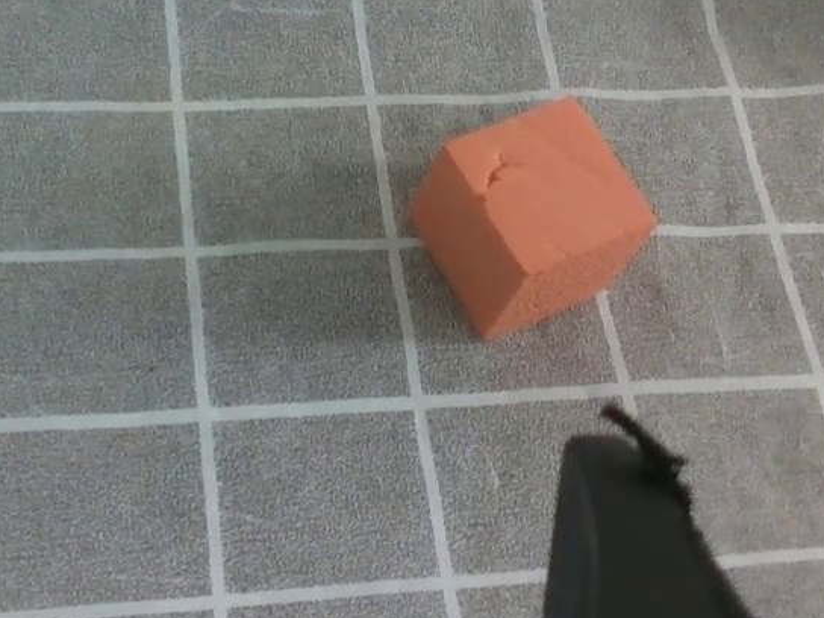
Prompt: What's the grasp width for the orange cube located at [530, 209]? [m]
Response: 0.047 meters.

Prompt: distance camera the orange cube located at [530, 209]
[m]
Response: 0.289 meters.

